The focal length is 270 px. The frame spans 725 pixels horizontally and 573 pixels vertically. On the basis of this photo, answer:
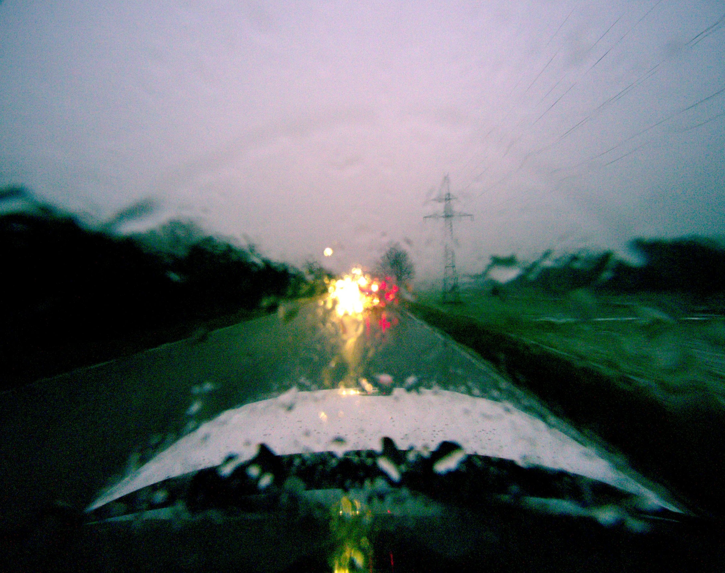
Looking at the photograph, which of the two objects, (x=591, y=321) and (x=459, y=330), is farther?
(x=591, y=321)

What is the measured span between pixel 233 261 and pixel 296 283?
1398 cm

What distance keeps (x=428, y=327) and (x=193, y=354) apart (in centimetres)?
740

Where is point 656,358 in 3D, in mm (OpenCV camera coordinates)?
(17455, 4373, 16409)

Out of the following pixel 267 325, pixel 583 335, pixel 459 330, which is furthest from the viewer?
pixel 583 335

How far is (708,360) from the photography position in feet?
52.2

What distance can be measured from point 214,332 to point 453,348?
8108 millimetres

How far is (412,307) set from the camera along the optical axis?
1778cm

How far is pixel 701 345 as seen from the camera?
1979 centimetres

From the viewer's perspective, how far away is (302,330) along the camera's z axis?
31.4ft

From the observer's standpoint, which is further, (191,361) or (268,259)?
(268,259)

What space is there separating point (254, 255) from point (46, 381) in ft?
67.4

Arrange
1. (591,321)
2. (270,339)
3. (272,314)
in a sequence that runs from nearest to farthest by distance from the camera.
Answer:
(270,339), (272,314), (591,321)

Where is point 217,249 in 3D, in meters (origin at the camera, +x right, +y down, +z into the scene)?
(-11.41, -2.69, 20.65)

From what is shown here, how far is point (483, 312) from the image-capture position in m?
43.4

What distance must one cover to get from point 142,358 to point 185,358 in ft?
3.11

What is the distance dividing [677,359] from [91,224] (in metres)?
30.9

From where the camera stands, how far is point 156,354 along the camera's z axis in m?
6.37

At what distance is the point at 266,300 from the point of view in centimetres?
2447

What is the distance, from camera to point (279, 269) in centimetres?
3112

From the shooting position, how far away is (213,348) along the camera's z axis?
272 inches

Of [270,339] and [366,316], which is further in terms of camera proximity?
[366,316]

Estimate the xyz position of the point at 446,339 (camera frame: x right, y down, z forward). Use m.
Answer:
(2.23, 1.51, 7.65)
